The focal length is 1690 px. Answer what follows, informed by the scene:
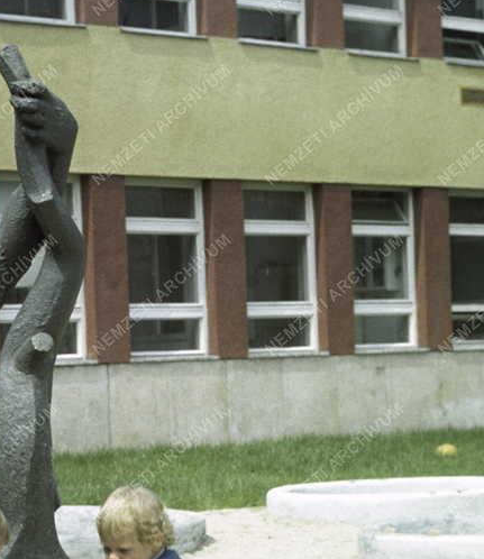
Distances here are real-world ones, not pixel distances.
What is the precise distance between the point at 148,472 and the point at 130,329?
372cm

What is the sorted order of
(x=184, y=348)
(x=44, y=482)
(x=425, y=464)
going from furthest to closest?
(x=184, y=348) → (x=425, y=464) → (x=44, y=482)

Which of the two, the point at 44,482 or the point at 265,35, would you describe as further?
the point at 265,35

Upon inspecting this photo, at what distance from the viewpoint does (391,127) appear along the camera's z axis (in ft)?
75.1

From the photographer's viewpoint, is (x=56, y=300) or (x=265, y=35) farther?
(x=265, y=35)

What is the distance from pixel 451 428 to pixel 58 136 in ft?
60.2

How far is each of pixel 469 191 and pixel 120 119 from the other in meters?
6.34

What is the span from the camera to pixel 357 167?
884 inches

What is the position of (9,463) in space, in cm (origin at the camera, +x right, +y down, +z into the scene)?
(-74, 58, 530)

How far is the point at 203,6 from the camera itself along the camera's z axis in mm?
21062

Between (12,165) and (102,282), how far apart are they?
1.84 meters

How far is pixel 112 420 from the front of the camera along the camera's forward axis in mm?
19590

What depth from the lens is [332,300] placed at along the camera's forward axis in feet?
72.7

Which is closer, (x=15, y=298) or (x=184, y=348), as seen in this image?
(x=15, y=298)

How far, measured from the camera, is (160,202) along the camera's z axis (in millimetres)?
20752

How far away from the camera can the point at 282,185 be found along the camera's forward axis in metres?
22.0

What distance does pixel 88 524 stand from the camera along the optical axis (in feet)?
37.3

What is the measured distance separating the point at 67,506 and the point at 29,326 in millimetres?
7288

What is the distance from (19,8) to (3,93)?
1270 millimetres

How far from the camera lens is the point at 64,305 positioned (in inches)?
216

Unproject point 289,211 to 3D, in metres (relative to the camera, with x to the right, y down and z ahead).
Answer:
(0.61, -0.88, 22.15)

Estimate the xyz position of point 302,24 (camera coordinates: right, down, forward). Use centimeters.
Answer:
(78, -332, 2224)

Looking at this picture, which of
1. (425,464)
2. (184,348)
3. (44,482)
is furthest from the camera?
(184,348)
